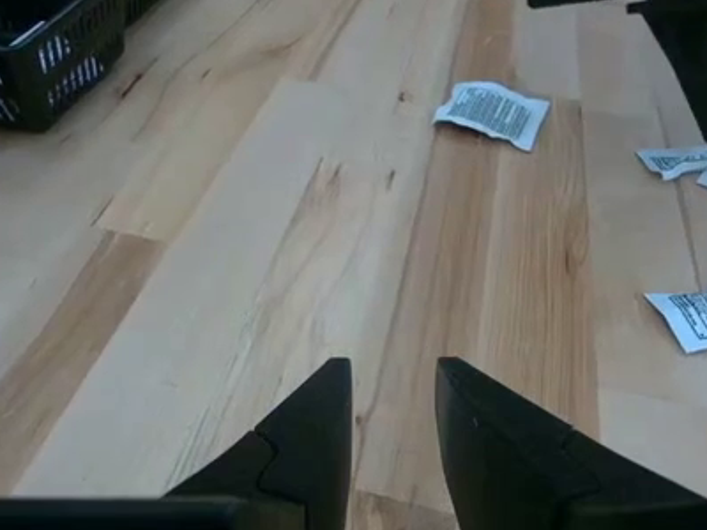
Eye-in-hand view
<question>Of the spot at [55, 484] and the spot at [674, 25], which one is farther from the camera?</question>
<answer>The spot at [674, 25].</answer>
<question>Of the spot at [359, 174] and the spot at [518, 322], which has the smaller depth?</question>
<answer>The spot at [518, 322].</answer>
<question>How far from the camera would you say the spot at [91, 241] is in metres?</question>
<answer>~0.246 m.</answer>
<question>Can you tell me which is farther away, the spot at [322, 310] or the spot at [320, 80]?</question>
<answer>The spot at [320, 80].</answer>
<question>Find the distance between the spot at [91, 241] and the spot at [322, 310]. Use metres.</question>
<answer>~0.107 m.</answer>
